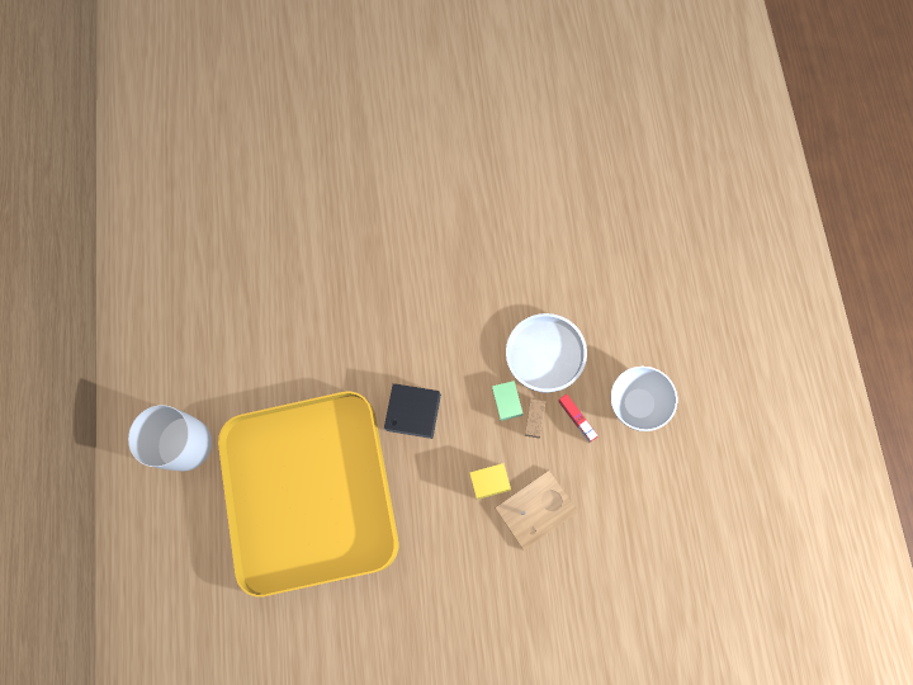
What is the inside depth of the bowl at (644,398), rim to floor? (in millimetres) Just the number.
41
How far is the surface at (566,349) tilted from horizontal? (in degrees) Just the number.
0
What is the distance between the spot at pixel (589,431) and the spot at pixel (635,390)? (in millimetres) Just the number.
99
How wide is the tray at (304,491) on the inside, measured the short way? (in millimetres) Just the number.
226
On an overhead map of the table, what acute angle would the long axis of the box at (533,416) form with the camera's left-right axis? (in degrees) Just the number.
80
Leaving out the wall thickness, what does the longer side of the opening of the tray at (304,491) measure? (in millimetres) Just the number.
256
